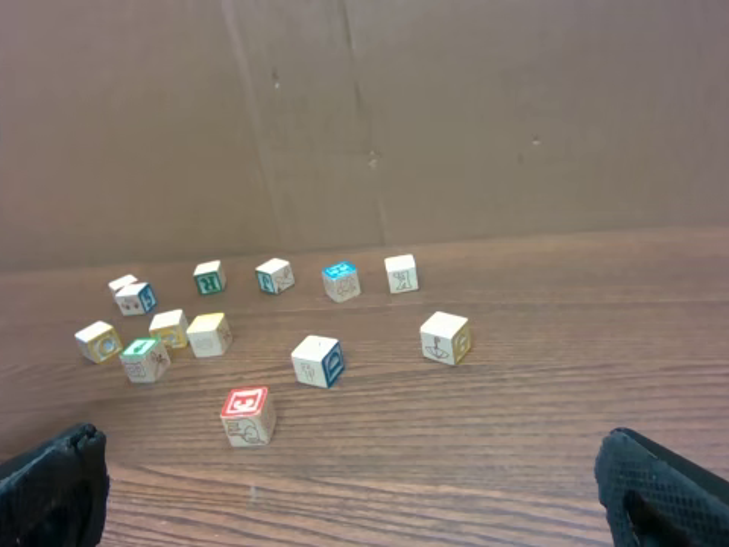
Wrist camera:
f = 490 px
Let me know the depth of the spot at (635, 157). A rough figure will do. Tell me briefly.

Estimated at 53 cm.

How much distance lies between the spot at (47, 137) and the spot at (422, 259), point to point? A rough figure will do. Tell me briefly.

Somewhere around 59 cm.

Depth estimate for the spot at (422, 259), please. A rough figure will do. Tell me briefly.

Looks like 60 cm.

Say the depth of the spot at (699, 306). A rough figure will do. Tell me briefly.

About 41 cm.

